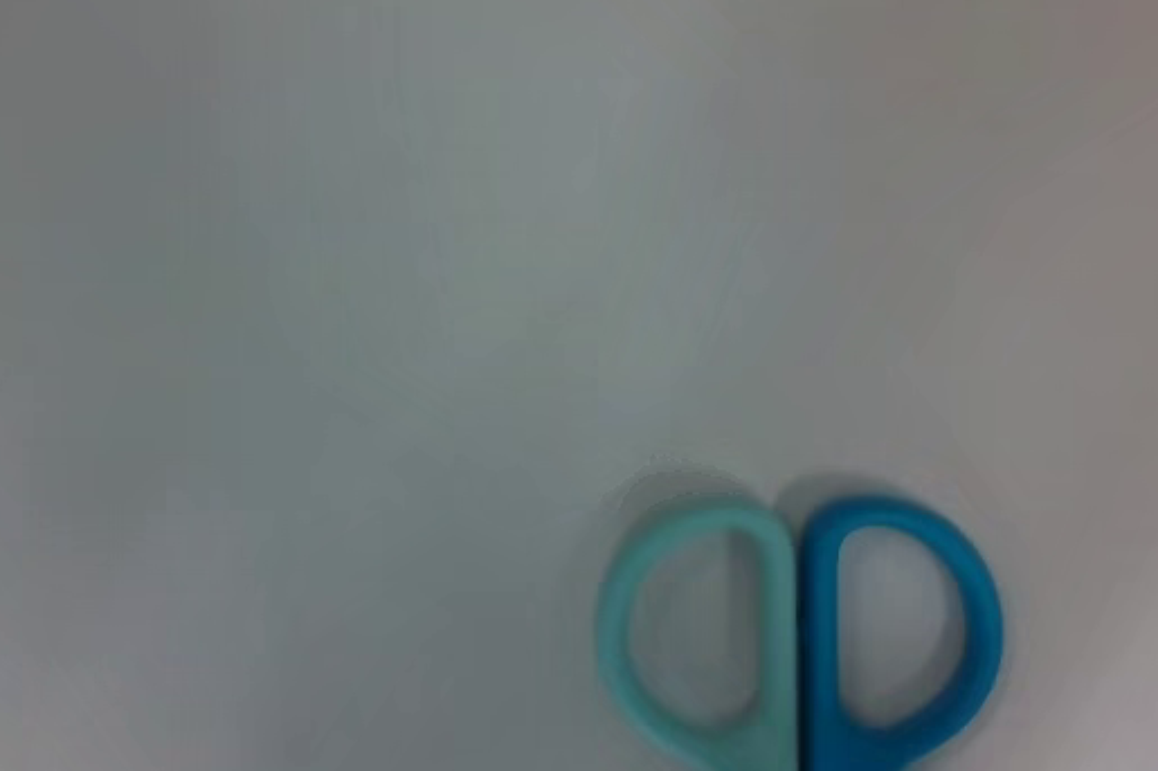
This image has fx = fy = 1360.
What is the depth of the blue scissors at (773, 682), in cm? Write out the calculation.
Real size ≈ 5.1 cm
Opposite edges: (605, 682), (994, 682)
Apparent size = 994 − 605 = 389 px
Depth = focal length × real size / apparent size = 1360 × 5.1 / 389 = 17.8 cm
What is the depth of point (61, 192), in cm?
18.9
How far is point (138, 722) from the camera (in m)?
0.19
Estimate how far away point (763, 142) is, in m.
0.18
